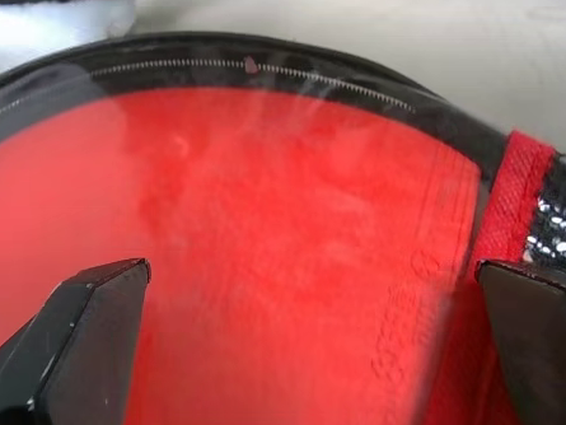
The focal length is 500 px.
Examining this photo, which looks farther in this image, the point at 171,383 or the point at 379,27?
the point at 379,27

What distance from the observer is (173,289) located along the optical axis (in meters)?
0.115

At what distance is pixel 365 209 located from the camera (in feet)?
0.402

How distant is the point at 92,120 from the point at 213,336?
0.079 metres

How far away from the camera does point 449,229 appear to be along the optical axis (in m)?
0.116

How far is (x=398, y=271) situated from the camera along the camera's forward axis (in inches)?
4.40

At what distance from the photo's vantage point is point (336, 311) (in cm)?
10.8

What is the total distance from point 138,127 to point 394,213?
0.251ft

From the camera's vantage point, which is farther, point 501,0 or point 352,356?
point 501,0

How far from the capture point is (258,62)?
152mm

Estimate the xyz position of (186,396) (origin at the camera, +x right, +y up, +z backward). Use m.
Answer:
(-0.019, -0.037, -0.099)

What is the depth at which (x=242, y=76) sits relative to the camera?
0.151m

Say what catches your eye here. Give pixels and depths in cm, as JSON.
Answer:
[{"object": "red fabric", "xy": [274, 244], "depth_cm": 11.9}]

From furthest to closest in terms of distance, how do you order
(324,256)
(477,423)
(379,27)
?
(379,27) → (324,256) → (477,423)

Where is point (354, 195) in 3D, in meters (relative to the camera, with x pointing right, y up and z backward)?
(0.018, 0.004, -0.125)

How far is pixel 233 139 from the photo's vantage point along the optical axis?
14.0 centimetres

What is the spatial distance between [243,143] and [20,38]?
9.9cm

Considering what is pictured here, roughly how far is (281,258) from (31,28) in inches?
5.13
